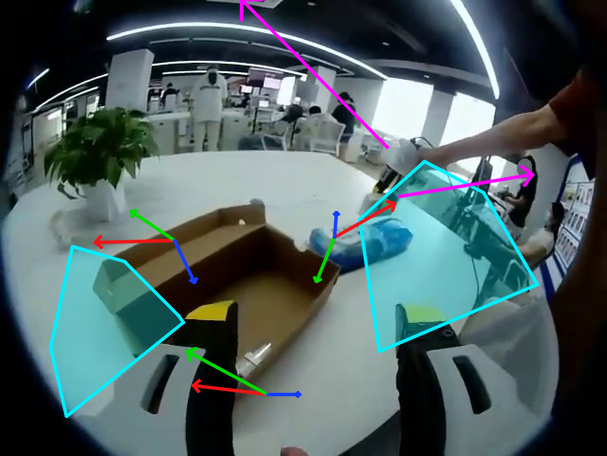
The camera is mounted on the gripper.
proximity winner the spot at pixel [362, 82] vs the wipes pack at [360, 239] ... The wipes pack at [360, 239]
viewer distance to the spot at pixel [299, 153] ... 1197 millimeters
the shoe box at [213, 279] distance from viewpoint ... 276 millimeters
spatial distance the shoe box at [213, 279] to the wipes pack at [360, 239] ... 291 millimeters
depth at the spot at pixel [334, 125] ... 2808 millimeters
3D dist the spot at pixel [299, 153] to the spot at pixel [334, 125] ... 1950 millimeters
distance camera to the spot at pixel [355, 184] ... 908 millimeters
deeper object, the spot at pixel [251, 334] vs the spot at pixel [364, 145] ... The spot at pixel [364, 145]
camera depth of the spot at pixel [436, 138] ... 4040 millimeters
